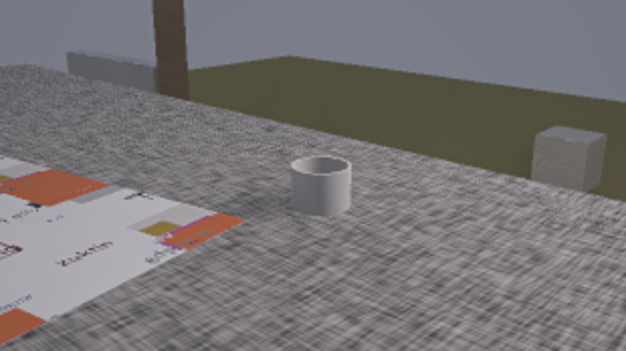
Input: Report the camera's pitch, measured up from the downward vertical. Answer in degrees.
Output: 72 deg.
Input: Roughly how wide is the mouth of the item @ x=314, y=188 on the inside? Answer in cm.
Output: 4.0 cm.
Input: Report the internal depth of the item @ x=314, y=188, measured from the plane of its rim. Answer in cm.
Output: 2.4 cm.
